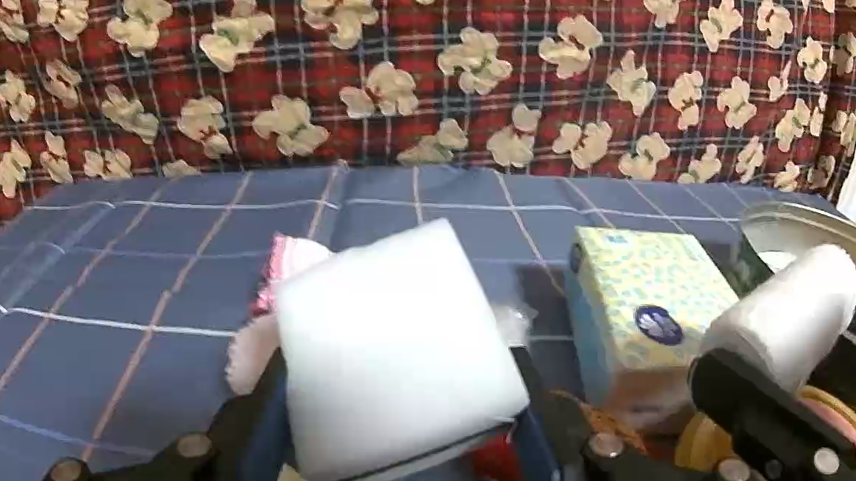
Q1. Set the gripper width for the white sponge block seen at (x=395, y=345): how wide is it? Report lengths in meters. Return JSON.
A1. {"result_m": 0.052}

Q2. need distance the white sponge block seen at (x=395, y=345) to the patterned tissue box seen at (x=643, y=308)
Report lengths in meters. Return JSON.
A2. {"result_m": 0.148}

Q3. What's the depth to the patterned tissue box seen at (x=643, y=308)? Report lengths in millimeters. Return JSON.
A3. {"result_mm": 192}

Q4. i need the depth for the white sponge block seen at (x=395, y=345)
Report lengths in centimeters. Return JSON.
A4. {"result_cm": 10.2}

